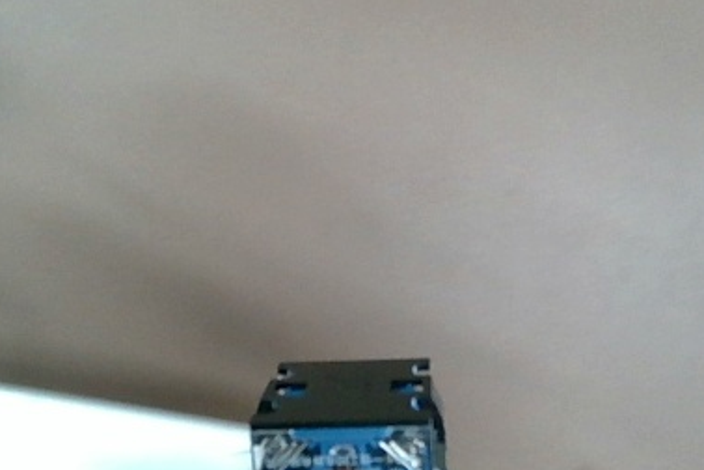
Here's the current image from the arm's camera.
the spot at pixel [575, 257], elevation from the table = 0 inches
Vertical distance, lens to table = 19 inches
